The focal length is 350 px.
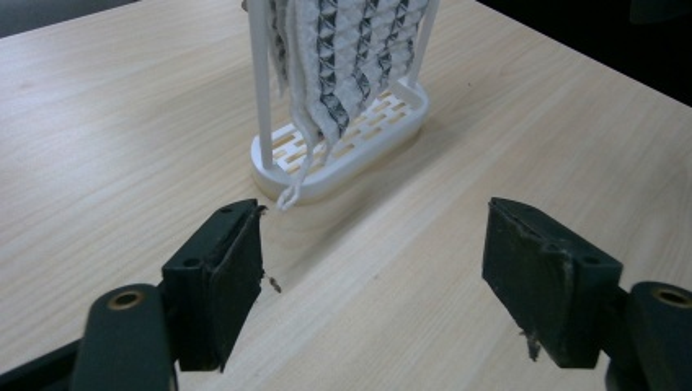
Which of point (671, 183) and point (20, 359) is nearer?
point (20, 359)

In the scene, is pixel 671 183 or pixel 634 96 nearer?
pixel 671 183

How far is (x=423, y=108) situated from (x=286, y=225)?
0.15m

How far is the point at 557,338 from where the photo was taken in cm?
7.1

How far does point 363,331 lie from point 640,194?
0.908ft

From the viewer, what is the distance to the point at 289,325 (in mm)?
205

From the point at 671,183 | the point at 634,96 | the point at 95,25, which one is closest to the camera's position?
the point at 671,183

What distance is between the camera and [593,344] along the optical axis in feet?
0.23

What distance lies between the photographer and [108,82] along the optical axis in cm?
31.1

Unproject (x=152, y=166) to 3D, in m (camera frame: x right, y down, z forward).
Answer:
(-0.142, -0.021, 0.262)

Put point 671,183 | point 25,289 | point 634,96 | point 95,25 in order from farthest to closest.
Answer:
point 634,96
point 95,25
point 671,183
point 25,289

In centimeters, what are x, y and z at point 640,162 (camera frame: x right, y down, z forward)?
(28.0, -3.1, 33.0)

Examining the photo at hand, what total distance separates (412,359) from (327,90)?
157 mm

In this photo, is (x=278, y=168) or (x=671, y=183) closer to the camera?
(x=278, y=168)

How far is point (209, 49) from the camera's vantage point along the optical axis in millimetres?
355

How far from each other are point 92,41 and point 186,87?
120 mm

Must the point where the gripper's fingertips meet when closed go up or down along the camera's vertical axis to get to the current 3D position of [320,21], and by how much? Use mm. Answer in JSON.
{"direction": "up", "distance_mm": 82}

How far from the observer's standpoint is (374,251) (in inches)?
9.48

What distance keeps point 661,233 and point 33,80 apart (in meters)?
0.54

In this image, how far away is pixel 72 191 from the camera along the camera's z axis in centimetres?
24.1

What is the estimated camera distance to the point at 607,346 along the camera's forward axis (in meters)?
0.07

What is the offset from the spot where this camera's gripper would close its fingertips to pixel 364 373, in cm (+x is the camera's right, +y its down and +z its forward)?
(0.1, 9.2, 8.2)

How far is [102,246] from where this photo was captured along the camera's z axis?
220mm

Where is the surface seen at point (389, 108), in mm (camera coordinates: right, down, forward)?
(40, -76, 312)

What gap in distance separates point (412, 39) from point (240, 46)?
0.659 ft

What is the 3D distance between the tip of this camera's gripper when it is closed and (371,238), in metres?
0.14

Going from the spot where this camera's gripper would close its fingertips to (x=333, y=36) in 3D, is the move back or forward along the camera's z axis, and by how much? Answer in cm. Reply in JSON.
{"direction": "forward", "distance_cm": 5.2}
